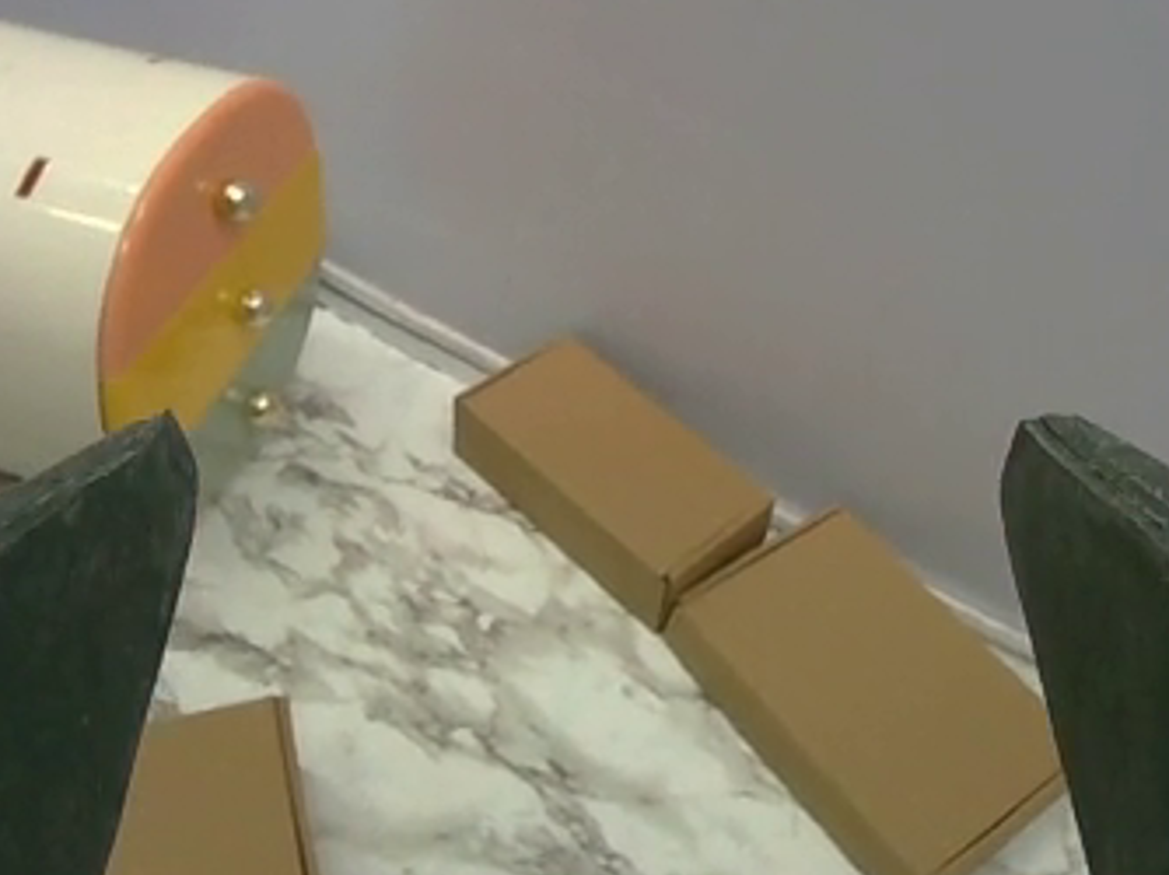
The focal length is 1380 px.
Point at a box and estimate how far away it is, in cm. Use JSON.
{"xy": [845, 673], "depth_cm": 74.4}
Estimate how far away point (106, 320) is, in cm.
63.6
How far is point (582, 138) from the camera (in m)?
0.808
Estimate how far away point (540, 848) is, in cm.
68.2
